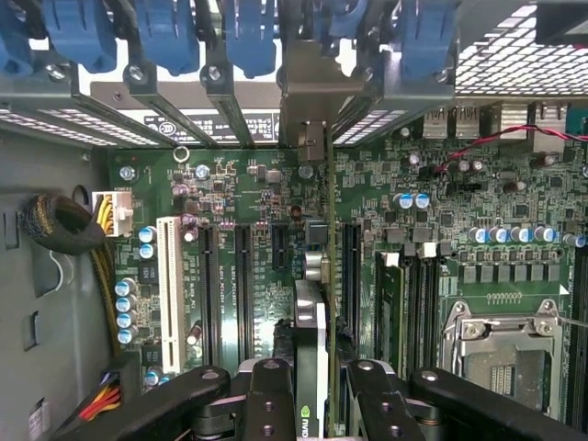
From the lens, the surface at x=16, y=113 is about 10.8 cm away.
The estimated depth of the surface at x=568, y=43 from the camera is 8.4 cm.
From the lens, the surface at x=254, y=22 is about 8.2 cm away.
